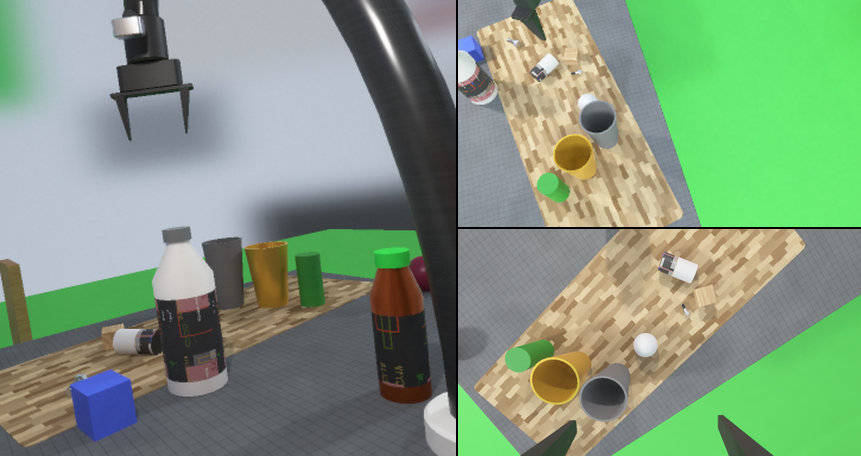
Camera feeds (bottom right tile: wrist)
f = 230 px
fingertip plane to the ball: 25.2 centimeters
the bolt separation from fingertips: 29.9 centimeters
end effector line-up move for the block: Right by 8.6 centimeters; up by 8.6 centimeters
